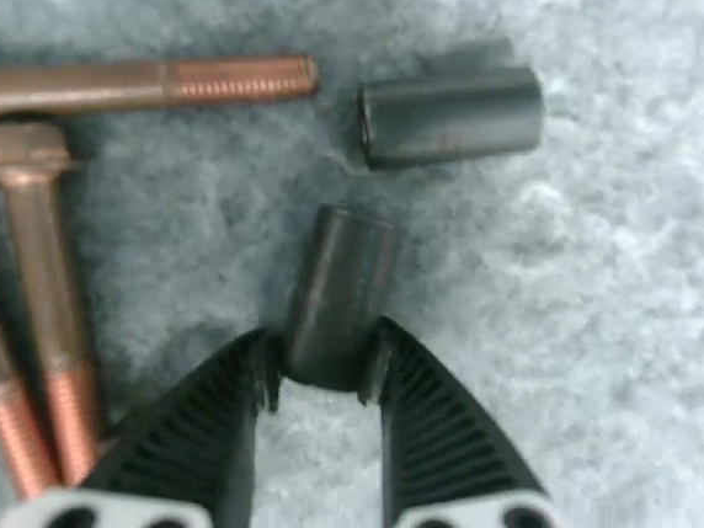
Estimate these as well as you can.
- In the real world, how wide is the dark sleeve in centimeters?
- 1.8cm.
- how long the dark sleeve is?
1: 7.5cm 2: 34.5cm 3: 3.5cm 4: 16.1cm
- 3
